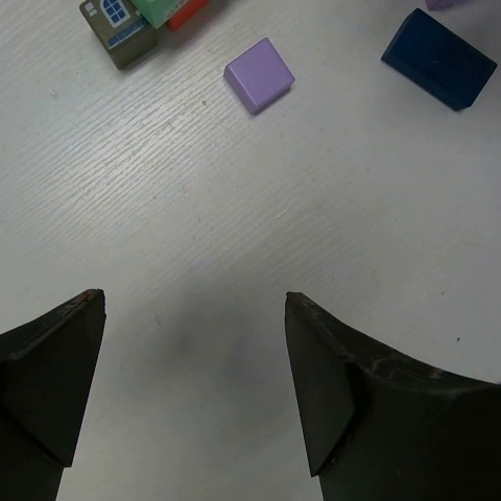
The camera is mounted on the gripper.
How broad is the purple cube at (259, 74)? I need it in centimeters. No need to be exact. 3cm.
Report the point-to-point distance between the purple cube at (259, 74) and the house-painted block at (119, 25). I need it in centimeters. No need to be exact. 8cm.
